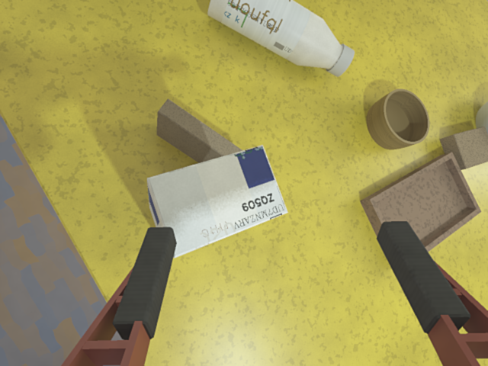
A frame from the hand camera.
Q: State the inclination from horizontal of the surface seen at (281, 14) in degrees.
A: 26 deg
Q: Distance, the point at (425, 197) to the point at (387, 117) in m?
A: 0.104 metres
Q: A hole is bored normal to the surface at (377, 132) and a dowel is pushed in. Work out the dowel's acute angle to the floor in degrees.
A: 5 deg
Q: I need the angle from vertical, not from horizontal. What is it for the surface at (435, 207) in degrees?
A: 90 deg
